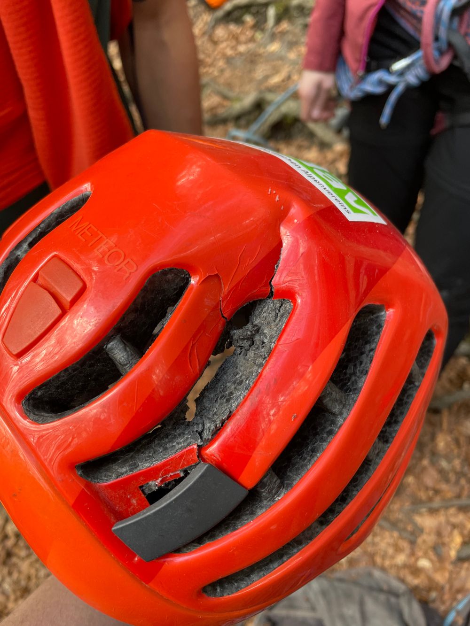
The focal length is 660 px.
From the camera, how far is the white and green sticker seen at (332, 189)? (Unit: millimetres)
356
